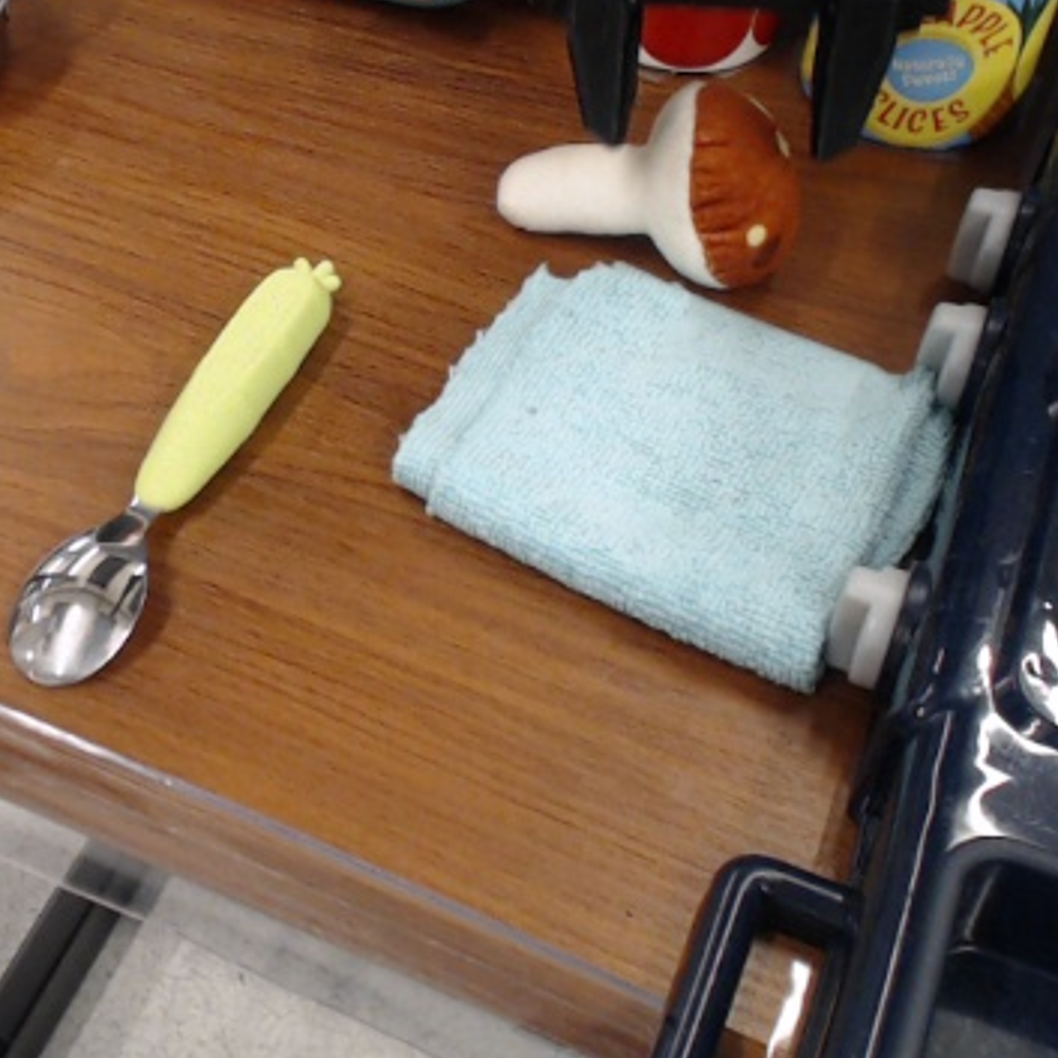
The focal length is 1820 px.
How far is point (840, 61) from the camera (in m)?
0.447
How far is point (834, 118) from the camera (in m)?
0.458
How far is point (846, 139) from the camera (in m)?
0.461
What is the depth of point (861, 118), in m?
0.457
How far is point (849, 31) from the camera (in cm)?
44.1
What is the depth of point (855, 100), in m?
0.453
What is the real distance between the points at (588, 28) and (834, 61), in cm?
6.0
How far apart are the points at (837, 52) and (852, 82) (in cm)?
0.9
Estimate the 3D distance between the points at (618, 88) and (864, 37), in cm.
6.1
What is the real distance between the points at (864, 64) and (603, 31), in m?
0.064
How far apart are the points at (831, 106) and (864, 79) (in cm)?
1.1
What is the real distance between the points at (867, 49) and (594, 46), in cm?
6.6
